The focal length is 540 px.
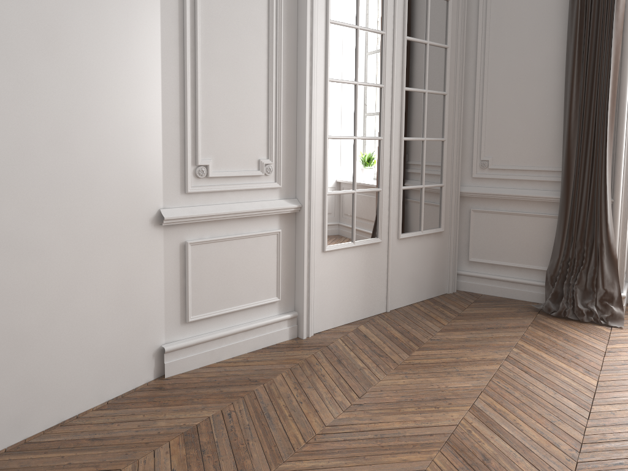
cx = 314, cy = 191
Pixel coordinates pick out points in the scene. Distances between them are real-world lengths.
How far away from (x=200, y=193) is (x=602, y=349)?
7.83ft

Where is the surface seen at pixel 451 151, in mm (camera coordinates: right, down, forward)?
(1022, -301, 4042)

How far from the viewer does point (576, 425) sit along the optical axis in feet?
7.27

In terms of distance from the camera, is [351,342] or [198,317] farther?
[351,342]

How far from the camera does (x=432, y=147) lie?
3.88 metres

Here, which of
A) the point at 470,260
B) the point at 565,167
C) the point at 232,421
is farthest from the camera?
the point at 470,260

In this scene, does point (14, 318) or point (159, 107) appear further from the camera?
point (159, 107)

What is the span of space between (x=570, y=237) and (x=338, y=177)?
5.62 feet

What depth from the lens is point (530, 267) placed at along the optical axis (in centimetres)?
396

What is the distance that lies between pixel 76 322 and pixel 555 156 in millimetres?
3221

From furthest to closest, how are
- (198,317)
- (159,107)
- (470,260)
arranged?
1. (470,260)
2. (198,317)
3. (159,107)

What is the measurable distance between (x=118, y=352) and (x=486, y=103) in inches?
120

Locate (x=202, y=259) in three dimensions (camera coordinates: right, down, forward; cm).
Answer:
(-56, 34, 274)

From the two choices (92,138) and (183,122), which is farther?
(183,122)

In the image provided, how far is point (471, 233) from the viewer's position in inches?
164

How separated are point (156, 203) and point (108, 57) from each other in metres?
0.69

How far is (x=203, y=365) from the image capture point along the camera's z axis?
9.03 ft

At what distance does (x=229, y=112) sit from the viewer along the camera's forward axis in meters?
2.79

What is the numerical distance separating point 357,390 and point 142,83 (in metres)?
1.71

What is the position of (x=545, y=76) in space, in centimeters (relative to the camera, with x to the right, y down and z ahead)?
(164, -81, 383)

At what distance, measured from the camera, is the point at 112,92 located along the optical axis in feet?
7.56

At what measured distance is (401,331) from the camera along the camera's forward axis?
10.8 feet

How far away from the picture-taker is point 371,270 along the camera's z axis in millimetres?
3541
